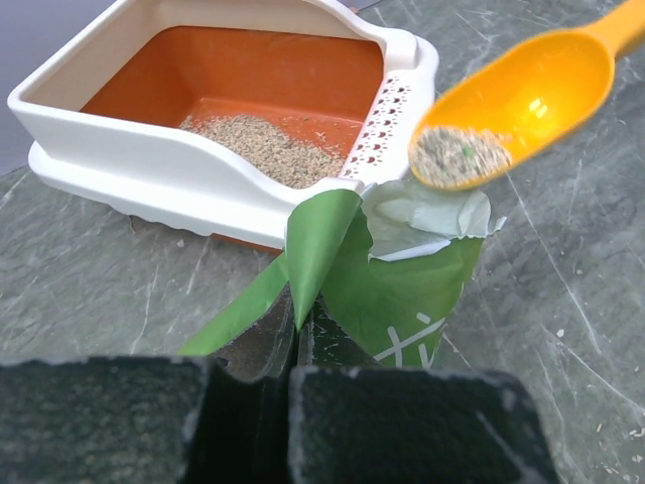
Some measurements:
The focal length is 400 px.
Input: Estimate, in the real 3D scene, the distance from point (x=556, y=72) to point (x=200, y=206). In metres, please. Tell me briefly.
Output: About 0.267 m, straight-line.
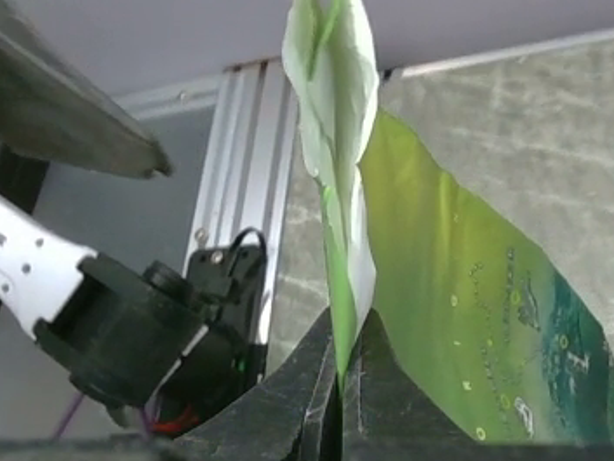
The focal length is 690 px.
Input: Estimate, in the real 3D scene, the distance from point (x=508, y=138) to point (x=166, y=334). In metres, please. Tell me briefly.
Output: About 0.288 m, straight-line.
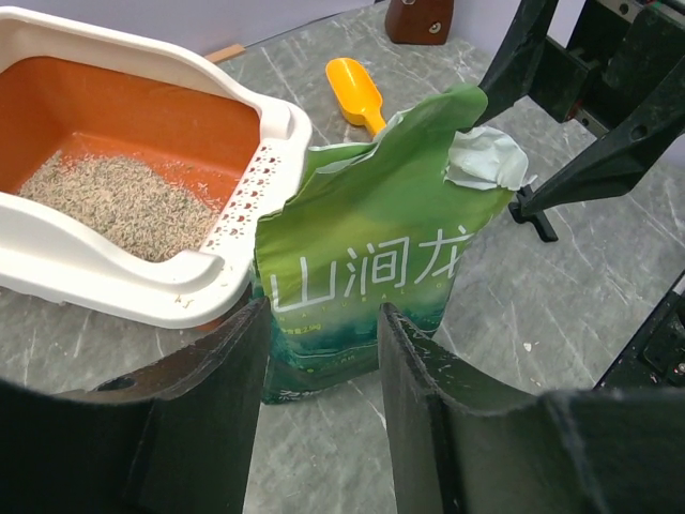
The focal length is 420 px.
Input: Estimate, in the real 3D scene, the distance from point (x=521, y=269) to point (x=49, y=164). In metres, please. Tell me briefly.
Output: About 0.610 m, straight-line.
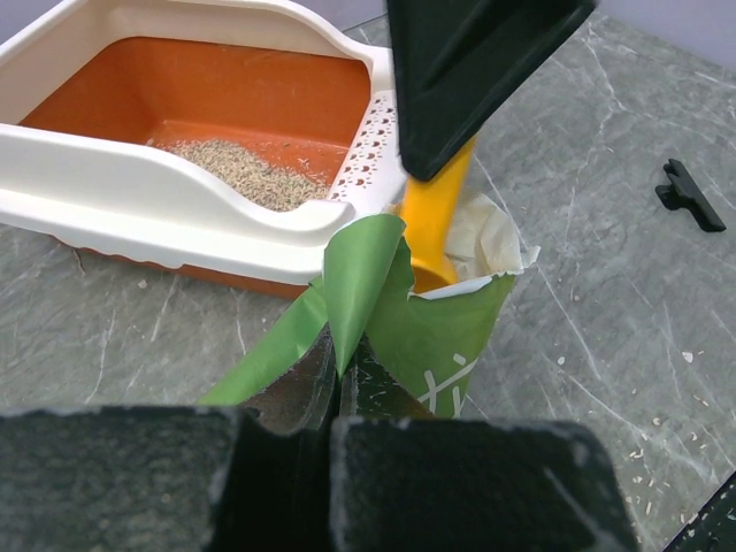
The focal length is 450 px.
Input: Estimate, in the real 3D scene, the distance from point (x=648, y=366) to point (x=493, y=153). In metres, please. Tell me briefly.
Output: About 0.284 m, straight-line.
